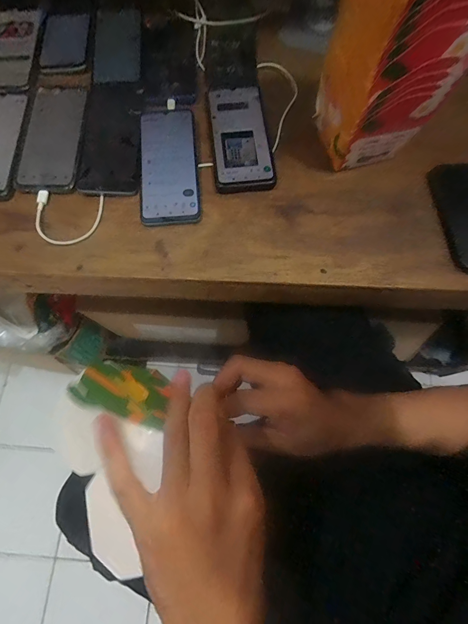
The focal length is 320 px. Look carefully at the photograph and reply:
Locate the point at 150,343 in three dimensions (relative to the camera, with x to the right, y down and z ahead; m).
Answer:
(-0.258, 0.098, 0.976)

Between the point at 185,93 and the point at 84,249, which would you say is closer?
the point at 84,249

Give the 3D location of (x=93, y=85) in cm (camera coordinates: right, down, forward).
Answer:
(-20.2, -32.7, 45.4)

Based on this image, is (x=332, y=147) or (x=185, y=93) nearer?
(x=332, y=147)

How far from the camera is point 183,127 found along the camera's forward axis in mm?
424

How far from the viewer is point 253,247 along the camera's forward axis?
38.2cm

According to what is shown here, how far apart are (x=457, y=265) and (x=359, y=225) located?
0.126 m

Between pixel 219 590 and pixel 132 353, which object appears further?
pixel 132 353

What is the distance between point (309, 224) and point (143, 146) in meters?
0.243

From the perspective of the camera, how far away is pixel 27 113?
0.430 meters

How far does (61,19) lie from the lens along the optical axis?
1.628 feet

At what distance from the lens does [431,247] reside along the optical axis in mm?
391

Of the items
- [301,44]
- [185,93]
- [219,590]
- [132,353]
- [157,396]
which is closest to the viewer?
[219,590]

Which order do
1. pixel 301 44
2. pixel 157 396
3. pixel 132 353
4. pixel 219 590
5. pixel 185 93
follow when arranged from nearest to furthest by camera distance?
pixel 219 590
pixel 157 396
pixel 185 93
pixel 301 44
pixel 132 353

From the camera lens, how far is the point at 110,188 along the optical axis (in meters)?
0.407

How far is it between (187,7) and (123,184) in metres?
0.342

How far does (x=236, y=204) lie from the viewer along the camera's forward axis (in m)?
0.394

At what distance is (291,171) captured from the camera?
1.362 ft

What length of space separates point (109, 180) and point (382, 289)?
370mm

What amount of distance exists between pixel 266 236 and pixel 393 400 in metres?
0.234

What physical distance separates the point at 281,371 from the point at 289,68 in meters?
0.567

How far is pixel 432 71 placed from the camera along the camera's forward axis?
11.04 inches

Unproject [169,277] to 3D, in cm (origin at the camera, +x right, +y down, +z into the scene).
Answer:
(-7.7, -4.1, 37.7)
